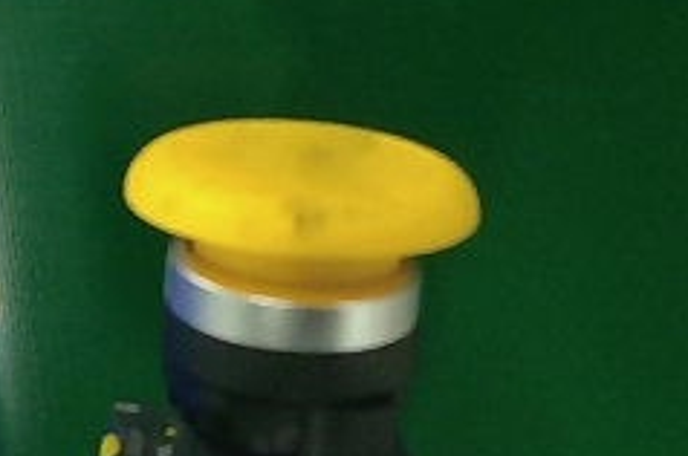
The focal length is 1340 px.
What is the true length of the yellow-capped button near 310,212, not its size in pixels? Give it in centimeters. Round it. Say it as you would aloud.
four centimetres
